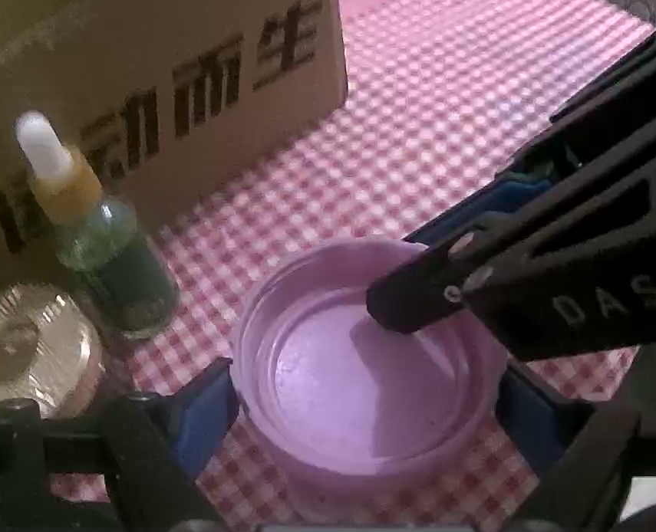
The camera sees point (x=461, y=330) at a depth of 0.148 m.
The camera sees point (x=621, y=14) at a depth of 0.308 m.
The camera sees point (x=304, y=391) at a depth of 0.149 m.
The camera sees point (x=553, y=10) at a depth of 0.313 m.
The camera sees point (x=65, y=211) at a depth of 0.162 m.
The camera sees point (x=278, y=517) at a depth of 0.170 m.
